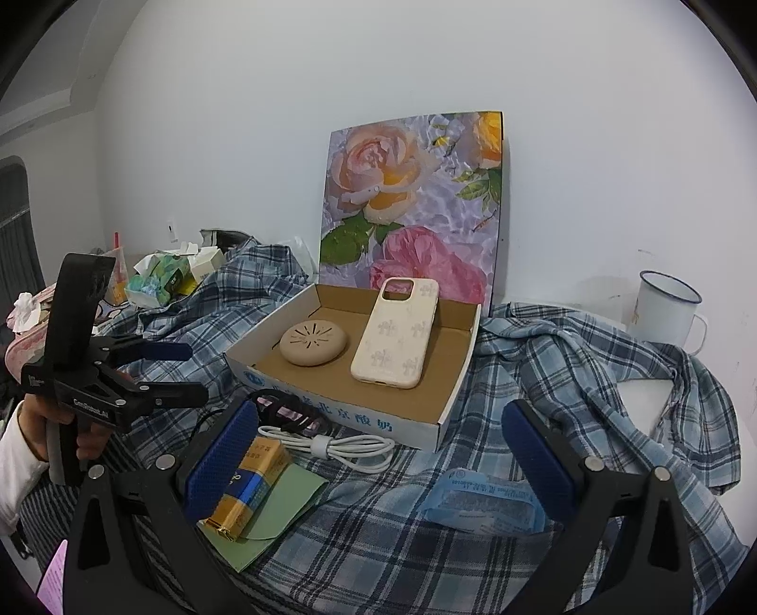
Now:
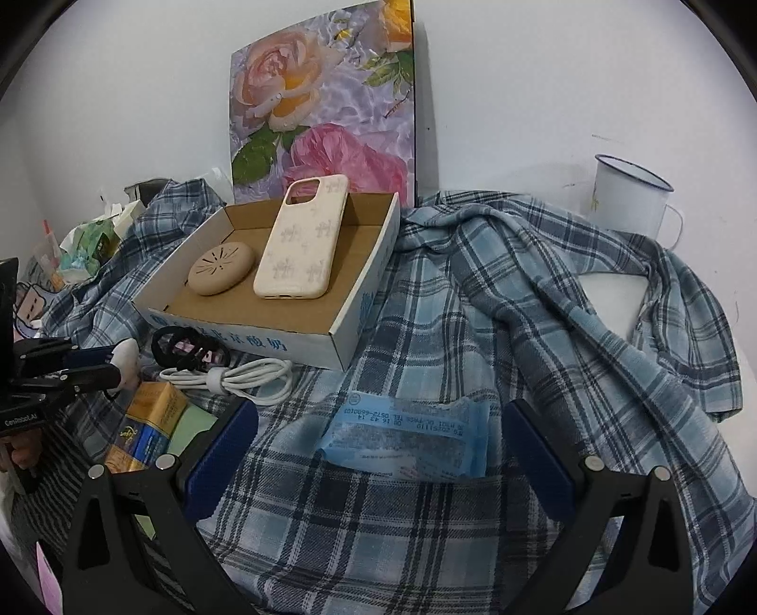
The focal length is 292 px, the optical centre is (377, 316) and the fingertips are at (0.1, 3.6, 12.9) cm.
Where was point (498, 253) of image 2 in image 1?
[559, 366]
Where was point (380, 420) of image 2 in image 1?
[479, 489]
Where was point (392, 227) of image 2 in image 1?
[474, 335]
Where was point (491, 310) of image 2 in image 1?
[551, 412]
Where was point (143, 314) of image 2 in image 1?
[233, 367]
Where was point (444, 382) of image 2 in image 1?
[512, 466]
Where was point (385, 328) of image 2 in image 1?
[470, 422]
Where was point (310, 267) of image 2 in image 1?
[406, 362]
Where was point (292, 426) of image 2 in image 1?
[394, 491]
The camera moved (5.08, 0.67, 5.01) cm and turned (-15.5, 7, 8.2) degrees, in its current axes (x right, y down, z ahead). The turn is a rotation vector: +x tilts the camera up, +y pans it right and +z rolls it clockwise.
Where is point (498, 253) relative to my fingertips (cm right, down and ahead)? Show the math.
Match in image 1: (559, 366)
Lens distortion: too large to triangulate
Depth by eye ≈ 20.6 cm
Right of the camera ≈ 9.2 cm
Down from the camera ≈ -4.8 cm
Offset = (right, down, depth) - fingertips = (9.2, -4.8, 20.6) - (0.1, 3.6, 12.9) = (9.1, -8.4, 7.7) cm
Would the fingertips close on that exact spot? no
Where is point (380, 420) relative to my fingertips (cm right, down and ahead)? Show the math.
Match in image 1: (479, 489)
Lens distortion: too large to triangulate
Depth by eye ≈ 12.0 cm
Right of the camera ≈ 0.1 cm
Down from the camera ≈ 4.5 cm
Offset = (right, down, depth) - fingertips = (0.1, 4.5, 12.0) - (0.1, 3.6, 12.9) = (0.0, 0.9, -0.9) cm
Would the fingertips close on that exact spot? yes
